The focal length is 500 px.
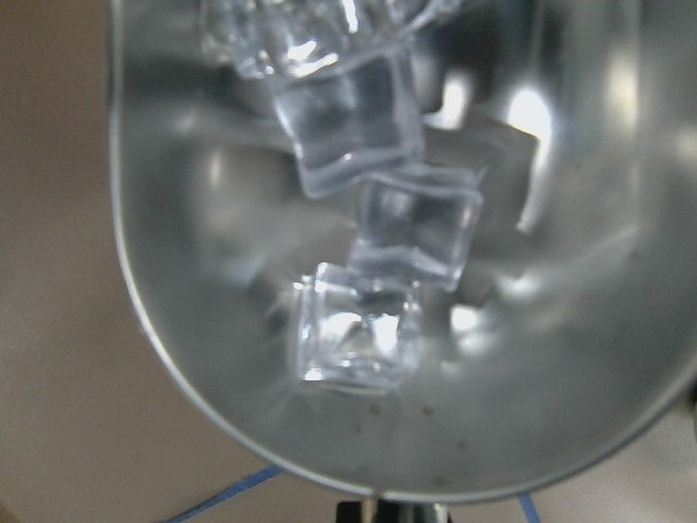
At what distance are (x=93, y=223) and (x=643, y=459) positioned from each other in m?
0.46

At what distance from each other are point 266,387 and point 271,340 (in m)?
0.02

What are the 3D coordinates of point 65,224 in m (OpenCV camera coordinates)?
(-0.164, -0.020, 0.291)

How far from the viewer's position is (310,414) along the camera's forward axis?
5.86 inches

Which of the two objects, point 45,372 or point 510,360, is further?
point 45,372

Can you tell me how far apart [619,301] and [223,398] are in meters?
0.15

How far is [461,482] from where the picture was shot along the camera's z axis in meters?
0.13

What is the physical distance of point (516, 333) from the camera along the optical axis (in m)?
0.20

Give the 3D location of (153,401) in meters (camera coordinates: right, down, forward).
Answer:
(-0.131, 0.094, 0.334)

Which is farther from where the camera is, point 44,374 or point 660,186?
point 44,374

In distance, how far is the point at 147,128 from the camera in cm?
17.4

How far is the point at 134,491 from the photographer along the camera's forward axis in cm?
35.2

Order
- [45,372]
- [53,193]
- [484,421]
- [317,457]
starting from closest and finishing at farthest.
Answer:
1. [317,457]
2. [484,421]
3. [53,193]
4. [45,372]

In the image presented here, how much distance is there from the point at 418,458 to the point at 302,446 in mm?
32

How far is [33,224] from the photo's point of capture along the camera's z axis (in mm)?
288

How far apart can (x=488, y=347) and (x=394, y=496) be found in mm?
85

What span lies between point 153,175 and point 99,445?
24.4 centimetres

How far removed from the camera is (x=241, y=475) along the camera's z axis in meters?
0.36

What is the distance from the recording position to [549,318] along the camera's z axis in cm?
19.9

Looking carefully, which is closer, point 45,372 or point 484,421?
point 484,421

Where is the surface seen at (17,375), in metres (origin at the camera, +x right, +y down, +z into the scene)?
(-0.207, 0.072, 0.313)

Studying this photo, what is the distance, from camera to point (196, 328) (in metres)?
0.16

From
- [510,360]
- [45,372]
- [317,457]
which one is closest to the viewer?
[317,457]
